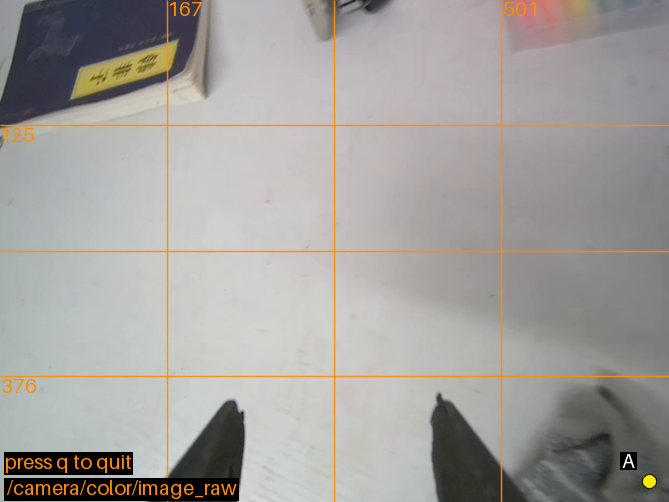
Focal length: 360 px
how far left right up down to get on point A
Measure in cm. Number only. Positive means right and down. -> (14.3, 8.2)
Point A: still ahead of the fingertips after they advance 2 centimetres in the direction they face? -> yes
